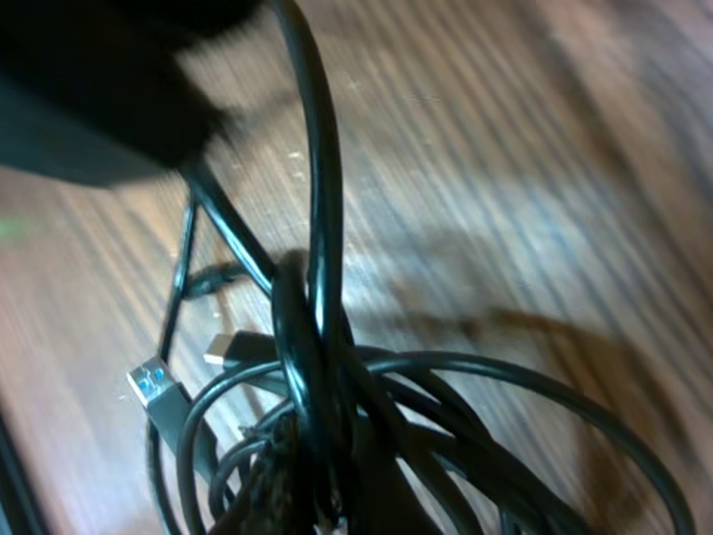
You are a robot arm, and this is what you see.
How far is point (79, 223) from point (620, 127)? (in millimetres) Tell me briefly. -> It comes to 231 mm.
Of the two, point (201, 338) and point (46, 372), which is closest to the camera? Tell me briefly. -> I'd say point (201, 338).
In terms of distance from the camera, does point (229, 69) exceed point (620, 127)? -> yes
Can you tell how far point (654, 347) is from the camera? (in millimetres) Tell me briefly. -> Somewhere near 121 mm.
What's the extra depth of point (79, 223) beyond point (547, 167)? (in millimetres) Tell me briefly. -> About 104 mm.
Distance of point (654, 347) relative to point (46, 372)? (in millimetres) Tell me briefly. -> They're about 288 mm apart.
Estimate how far point (229, 69) lies from point (547, 167) in the physical scene. (in millimetres) Tell me briefly. -> Roughly 118 mm in a straight line.
